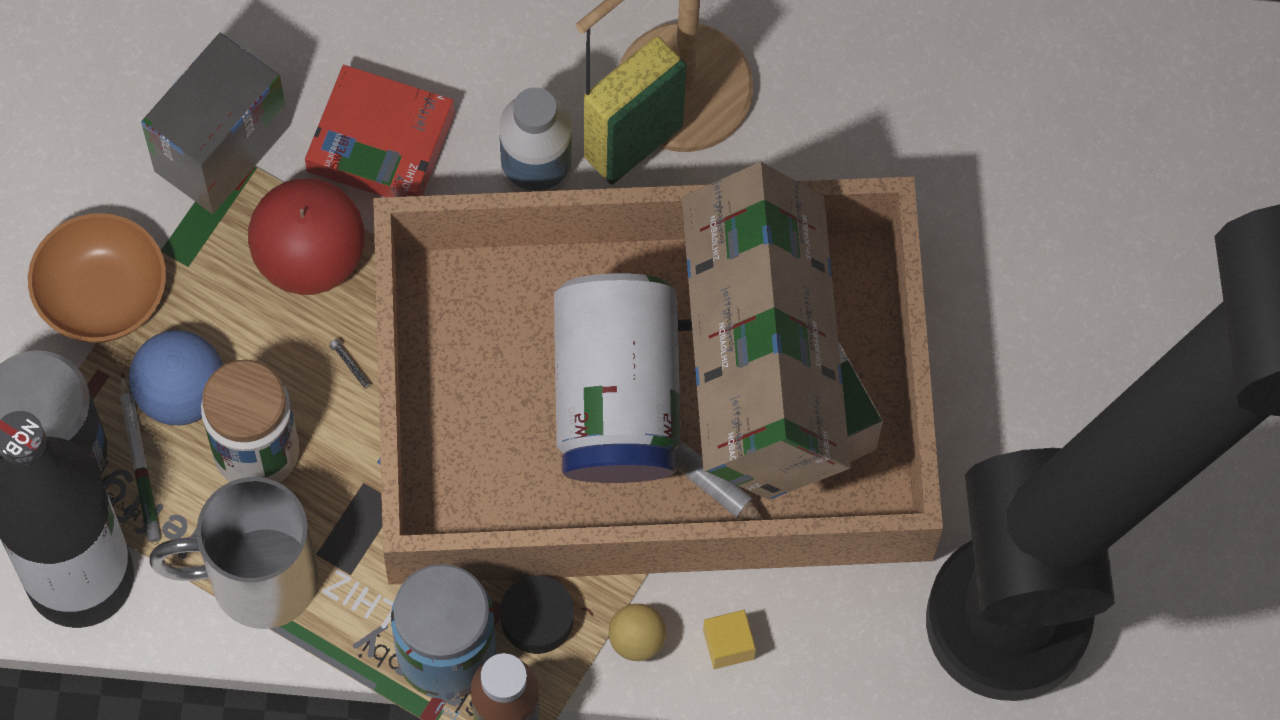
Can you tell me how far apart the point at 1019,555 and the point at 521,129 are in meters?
0.499

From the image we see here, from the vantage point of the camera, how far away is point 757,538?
2.551 m

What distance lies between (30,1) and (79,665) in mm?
509

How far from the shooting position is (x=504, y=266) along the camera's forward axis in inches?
105.89

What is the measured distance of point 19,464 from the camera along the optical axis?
2335 millimetres

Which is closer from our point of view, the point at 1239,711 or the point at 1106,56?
the point at 1239,711

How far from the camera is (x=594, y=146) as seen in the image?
2.649 m

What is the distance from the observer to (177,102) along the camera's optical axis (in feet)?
8.641

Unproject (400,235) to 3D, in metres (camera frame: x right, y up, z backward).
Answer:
(-0.170, 0.088, -2.665)

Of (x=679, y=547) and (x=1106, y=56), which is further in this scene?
(x=1106, y=56)

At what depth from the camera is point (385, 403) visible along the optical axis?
8.451 feet

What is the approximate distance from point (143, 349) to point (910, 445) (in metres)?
0.539

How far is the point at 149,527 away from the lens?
261.1cm

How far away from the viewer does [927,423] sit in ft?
8.454

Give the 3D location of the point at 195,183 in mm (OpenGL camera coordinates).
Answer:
(-316, 125, -2666)

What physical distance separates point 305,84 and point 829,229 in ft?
1.306
